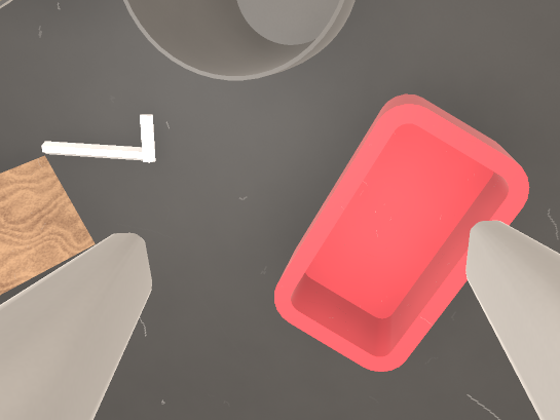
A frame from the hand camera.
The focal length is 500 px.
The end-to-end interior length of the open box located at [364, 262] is 10cm.
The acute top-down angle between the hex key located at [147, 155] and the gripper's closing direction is 3°.
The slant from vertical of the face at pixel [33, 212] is 40°.
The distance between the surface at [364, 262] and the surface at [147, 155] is 13cm.
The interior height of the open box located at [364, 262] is 3cm.
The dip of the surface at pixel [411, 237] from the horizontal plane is 0°.
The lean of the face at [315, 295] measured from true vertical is 0°.
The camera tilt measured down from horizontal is 67°.
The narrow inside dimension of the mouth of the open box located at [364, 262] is 5cm.
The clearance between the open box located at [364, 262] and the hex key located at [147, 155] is 9cm.
